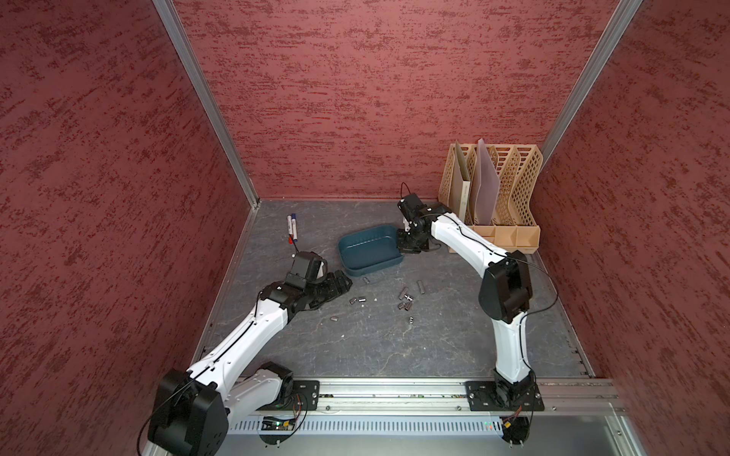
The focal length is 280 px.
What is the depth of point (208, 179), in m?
0.930
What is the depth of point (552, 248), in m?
1.039
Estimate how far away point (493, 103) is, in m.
0.925
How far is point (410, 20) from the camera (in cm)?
74.1
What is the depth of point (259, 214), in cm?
121.3
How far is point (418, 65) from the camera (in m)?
0.825
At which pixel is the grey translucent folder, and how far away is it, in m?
(485, 193), 1.050 m
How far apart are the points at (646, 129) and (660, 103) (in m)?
0.062
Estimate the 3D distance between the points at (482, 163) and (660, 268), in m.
0.565
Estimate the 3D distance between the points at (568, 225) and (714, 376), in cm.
50.9
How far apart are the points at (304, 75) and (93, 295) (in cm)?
75.9
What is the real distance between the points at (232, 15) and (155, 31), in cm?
19.6
